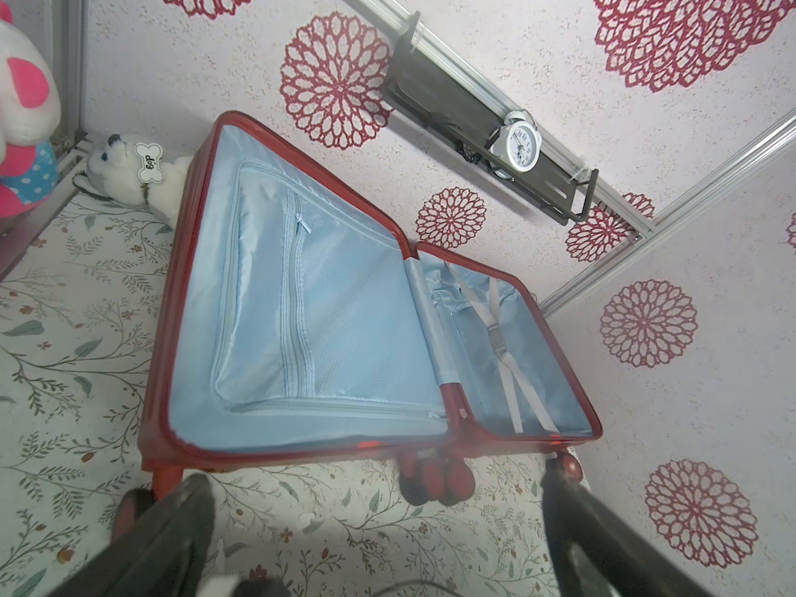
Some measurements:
The off-center distance of the suitcase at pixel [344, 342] from the gripper centerline is 2.3 in left.
From the lens, the suitcase is about 18.2 in away.
